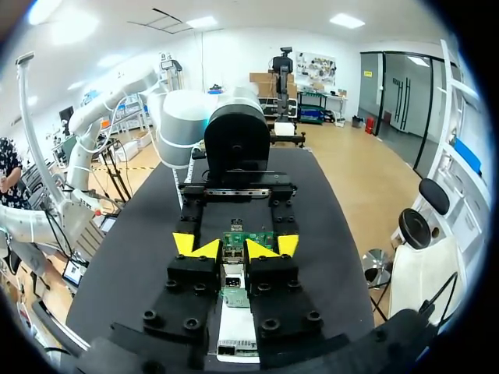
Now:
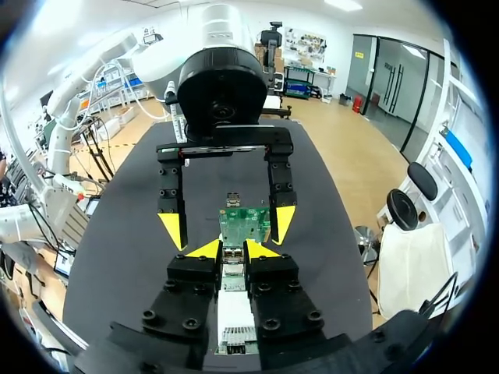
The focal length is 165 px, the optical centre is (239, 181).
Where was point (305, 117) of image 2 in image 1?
[318, 142]
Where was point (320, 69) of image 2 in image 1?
[332, 93]
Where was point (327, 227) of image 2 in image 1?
[331, 251]
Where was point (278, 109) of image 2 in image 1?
[293, 136]
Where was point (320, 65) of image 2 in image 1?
[332, 89]
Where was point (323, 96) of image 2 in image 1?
[337, 120]
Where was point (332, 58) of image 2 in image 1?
[342, 79]
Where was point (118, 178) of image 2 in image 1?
[136, 200]
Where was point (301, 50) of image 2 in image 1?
[312, 74]
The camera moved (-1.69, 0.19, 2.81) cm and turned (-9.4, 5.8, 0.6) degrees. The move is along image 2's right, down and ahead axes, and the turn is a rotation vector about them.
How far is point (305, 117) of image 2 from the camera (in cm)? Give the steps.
Same point in image 1: (318, 142)
Lens distortion: too large to triangulate
Depth ≈ 251.7 cm
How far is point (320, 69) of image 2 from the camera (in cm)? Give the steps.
Same point in image 1: (332, 93)
Lens distortion: too large to triangulate
Depth ≈ 303.7 cm
